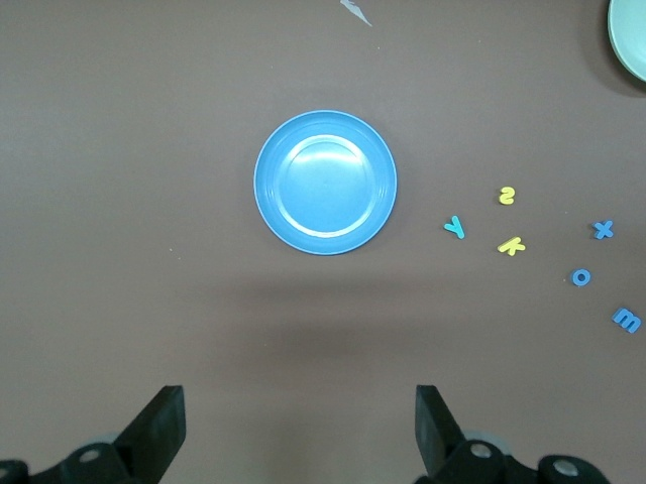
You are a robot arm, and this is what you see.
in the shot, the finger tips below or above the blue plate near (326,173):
Below
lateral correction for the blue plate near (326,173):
Right
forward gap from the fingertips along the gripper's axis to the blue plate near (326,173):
402 mm
